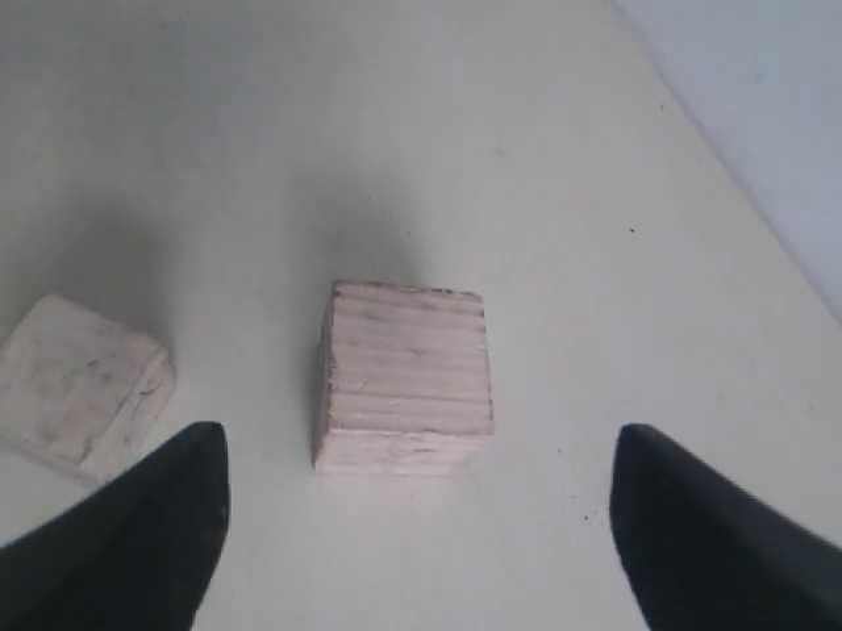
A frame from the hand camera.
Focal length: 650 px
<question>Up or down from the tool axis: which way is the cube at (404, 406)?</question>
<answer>Down.</answer>
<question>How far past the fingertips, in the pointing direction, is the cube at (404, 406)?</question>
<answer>0.062 metres.</answer>
